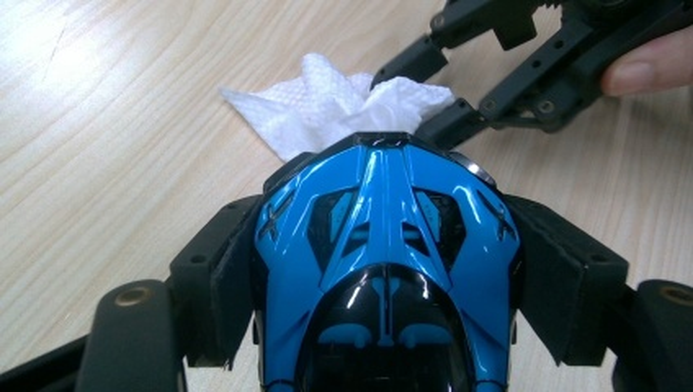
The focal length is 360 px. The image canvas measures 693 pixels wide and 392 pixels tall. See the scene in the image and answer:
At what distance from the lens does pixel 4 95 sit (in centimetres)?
19.0

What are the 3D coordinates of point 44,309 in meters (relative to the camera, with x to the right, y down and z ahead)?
(-0.127, 0.048, 0.149)

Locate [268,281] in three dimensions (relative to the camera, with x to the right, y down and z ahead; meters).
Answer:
(-0.017, 0.018, 0.076)

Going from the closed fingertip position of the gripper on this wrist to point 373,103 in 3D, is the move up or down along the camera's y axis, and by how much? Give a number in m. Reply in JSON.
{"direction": "up", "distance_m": 0.053}

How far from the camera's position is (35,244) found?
6.28 inches

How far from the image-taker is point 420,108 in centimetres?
17.1

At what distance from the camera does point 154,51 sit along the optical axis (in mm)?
211

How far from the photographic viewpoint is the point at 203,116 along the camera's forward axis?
195 millimetres

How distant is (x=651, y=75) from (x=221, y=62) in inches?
8.17

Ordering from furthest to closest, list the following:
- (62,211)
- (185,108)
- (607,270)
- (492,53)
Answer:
1. (492,53)
2. (185,108)
3. (62,211)
4. (607,270)

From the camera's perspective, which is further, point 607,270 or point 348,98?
point 348,98

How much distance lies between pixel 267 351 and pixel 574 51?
159mm

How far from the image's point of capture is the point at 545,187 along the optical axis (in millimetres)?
194

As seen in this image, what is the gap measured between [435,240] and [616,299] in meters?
0.03

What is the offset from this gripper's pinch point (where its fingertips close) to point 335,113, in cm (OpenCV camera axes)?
(-1.5, -5.0, 7.1)

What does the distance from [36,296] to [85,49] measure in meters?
0.14

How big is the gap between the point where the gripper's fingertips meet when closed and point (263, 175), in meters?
0.09

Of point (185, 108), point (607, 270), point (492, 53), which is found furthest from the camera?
point (492, 53)

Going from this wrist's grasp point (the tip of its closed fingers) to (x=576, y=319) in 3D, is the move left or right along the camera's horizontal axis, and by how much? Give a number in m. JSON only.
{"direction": "right", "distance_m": 0.033}

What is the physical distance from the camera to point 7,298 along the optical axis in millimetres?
149

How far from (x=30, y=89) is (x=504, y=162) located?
0.869ft

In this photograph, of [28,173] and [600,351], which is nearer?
[600,351]

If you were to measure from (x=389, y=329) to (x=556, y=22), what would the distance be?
0.905 ft

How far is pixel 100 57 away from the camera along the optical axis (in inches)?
8.12

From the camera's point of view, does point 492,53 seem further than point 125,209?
Yes

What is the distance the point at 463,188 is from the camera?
0.08 meters

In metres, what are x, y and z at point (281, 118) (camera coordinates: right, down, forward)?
(-0.035, -0.042, 0.193)
